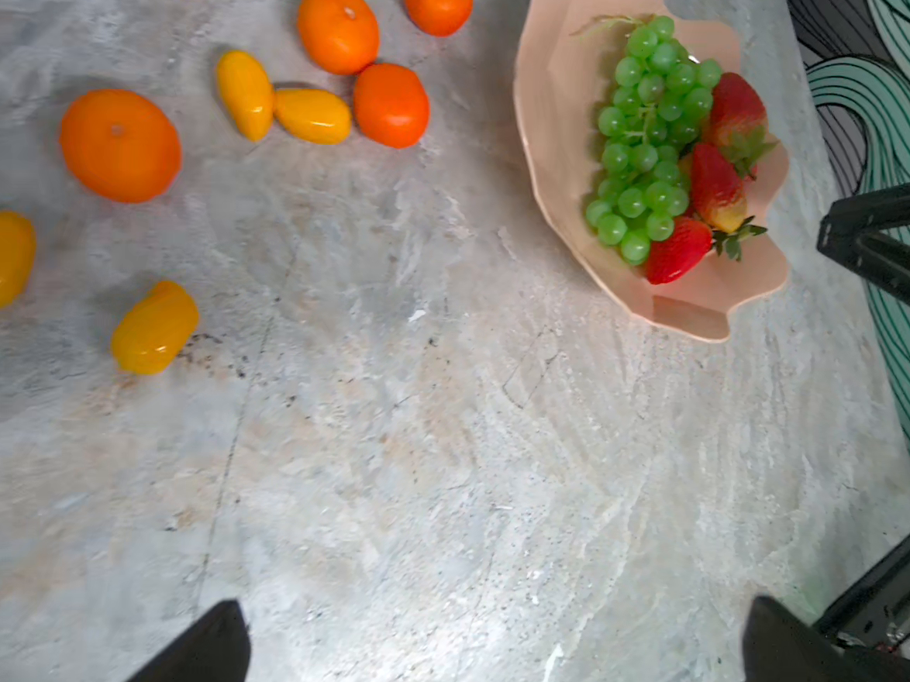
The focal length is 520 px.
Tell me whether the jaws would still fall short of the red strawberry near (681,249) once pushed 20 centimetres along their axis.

yep

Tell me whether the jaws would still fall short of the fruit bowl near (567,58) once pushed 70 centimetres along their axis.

nope

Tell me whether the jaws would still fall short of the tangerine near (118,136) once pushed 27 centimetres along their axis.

nope

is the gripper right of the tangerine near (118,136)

yep

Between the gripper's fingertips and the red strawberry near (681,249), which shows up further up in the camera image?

In the camera image, the red strawberry near (681,249) appears further up.

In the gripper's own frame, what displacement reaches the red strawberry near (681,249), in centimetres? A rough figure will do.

It's 12 centimetres to the right, 3 centimetres down and 27 centimetres forward.

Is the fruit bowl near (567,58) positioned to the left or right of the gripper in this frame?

It's right for the fruit bowl near (567,58).

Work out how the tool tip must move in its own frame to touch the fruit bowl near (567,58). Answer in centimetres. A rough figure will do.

In the end effector's frame, the offset from the fingertips to the fruit bowl near (567,58) is 5 centimetres to the right, 8 centimetres up and 33 centimetres forward.

